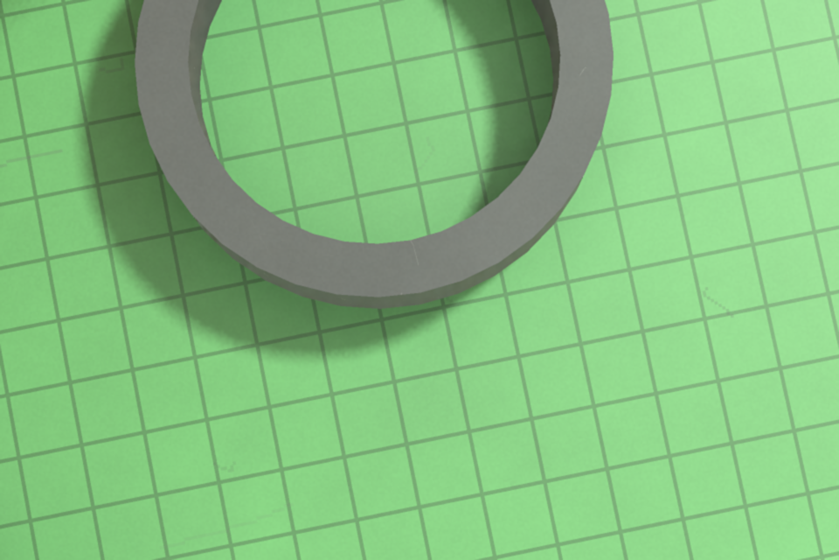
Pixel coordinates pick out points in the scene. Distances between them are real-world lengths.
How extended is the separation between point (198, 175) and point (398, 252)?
4.3 cm

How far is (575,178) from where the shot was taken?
0.44 meters

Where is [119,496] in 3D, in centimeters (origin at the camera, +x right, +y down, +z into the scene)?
(-6.3, 4.6, 45.4)

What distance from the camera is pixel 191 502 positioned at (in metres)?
0.45

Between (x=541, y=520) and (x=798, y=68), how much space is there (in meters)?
0.11

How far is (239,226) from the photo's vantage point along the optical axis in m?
0.44

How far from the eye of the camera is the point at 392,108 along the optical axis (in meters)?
0.46

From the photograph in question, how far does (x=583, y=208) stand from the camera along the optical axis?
1.513 feet

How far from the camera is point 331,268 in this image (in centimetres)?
43.5

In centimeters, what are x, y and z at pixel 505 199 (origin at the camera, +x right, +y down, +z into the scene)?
(1.7, -1.6, 43.7)

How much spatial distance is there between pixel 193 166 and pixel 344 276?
38mm

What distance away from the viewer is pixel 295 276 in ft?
1.43

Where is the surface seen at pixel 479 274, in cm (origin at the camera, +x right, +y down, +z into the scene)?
(1.2, -0.1, 44.0)

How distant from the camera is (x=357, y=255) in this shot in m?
0.44

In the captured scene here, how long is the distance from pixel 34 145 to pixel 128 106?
0.02 meters

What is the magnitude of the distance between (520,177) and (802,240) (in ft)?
0.22

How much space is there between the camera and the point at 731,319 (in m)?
0.46

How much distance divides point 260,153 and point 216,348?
4.3 cm
